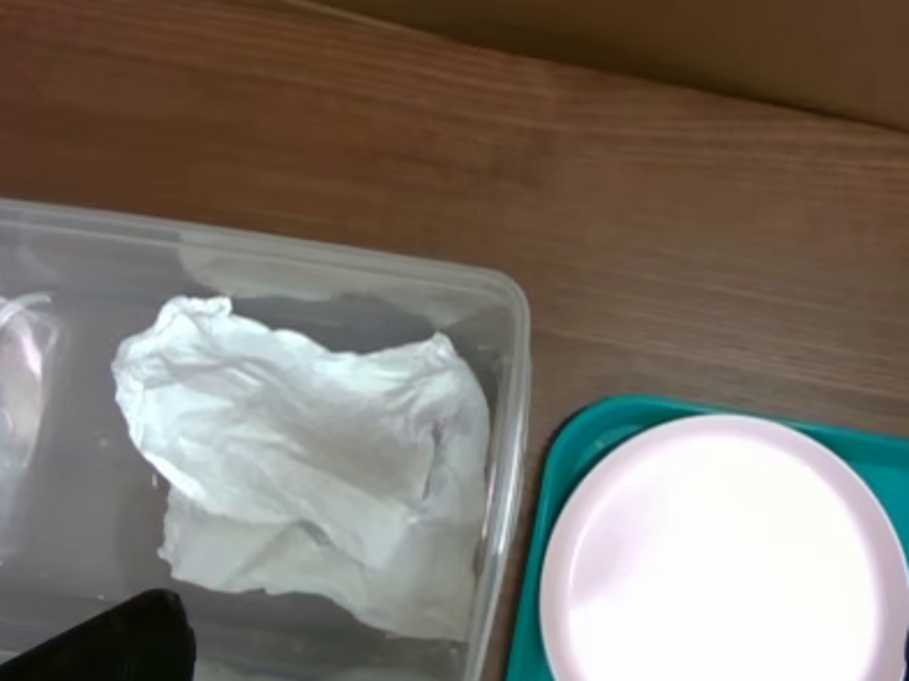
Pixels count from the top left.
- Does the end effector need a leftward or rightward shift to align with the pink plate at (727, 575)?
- right
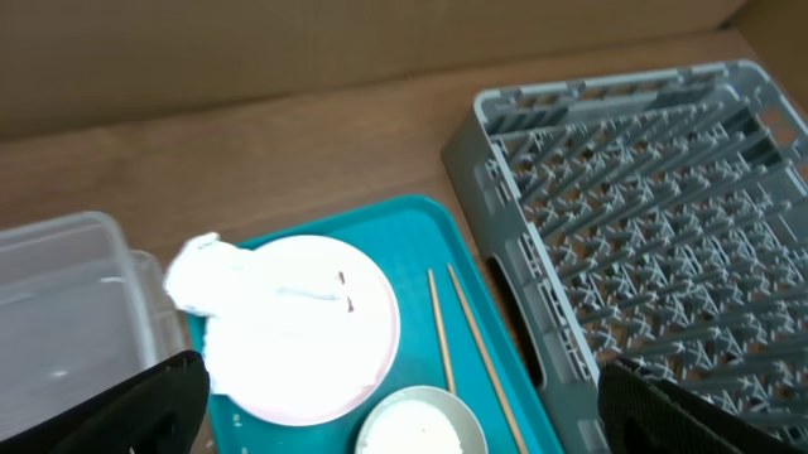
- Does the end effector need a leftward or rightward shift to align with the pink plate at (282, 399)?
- left
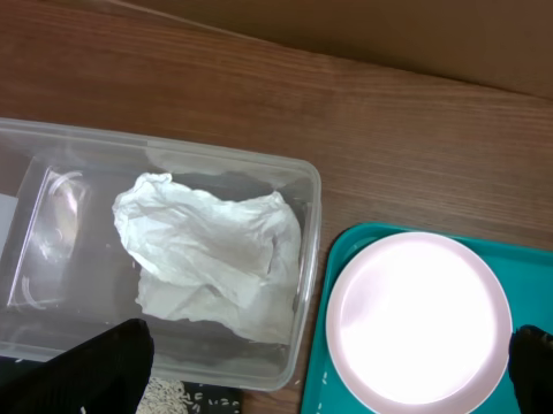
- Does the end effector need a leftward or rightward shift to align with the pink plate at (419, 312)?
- right
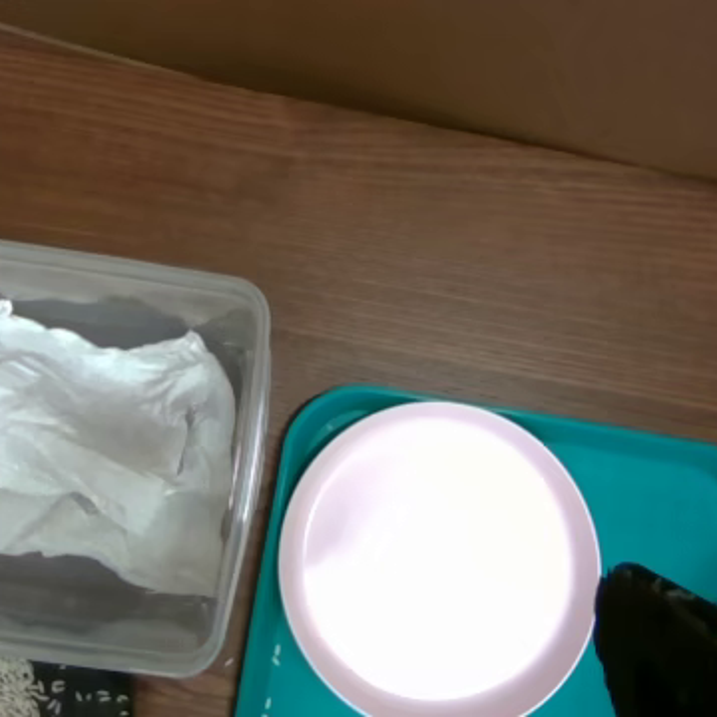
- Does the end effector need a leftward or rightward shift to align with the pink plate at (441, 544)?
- right
